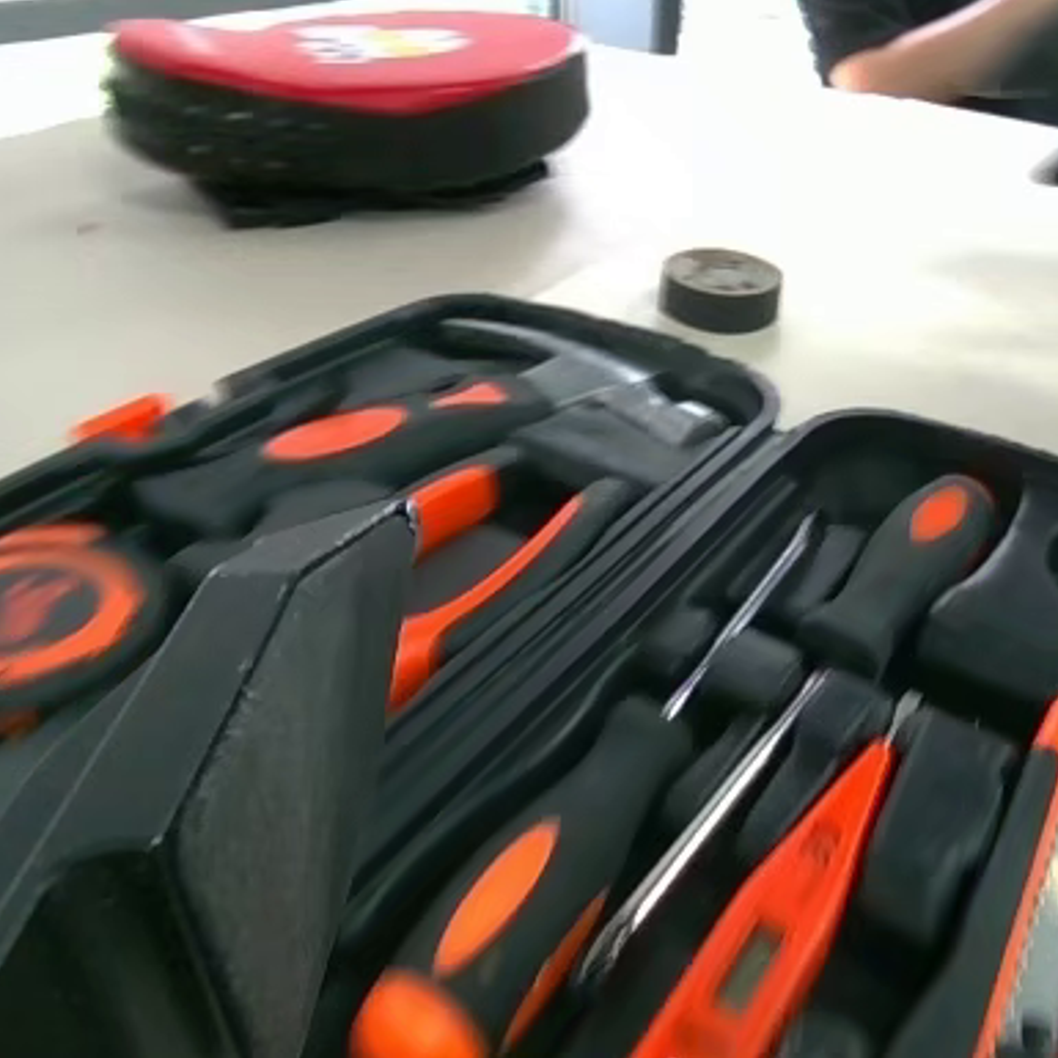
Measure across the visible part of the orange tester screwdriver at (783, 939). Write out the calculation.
True size ≈ 1.8 cm
Edges: (728, 904), (821, 964)
Apparent size = sqrt((821 - 728)^2 + (964 - 904)^2) = 111 px
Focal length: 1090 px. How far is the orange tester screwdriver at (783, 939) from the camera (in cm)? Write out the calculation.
Depth = focal length * true size / apparent size = 1090 * 1.8 / 111 = 17.7 cm
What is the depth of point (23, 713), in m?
0.204
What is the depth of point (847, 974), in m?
0.183
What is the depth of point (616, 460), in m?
0.296
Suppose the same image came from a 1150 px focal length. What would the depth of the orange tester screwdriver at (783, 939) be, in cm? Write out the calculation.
Depth = focal length * true size / apparent size = 1150 * 1.8 / 111 = 18.6 cm
